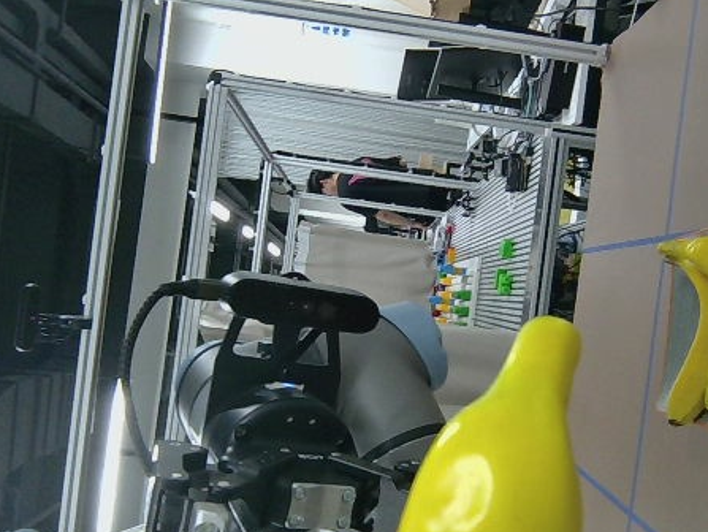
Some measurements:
Would you say point x=447, y=26 or point x=597, y=480 is farther from the camera?

point x=447, y=26

Would you say point x=643, y=307 or point x=529, y=276 is farther from the camera?

point x=529, y=276

Would you say point x=563, y=428 or point x=664, y=49 is farther from the camera?

point x=664, y=49

How far is point x=239, y=83 from me, looking through this camera? (in mm)

2114

Point x=597, y=480 to point x=239, y=83, how far? (in mm)

1472

what is distance between point x=643, y=307 and point x=447, y=26
(in mm)

669

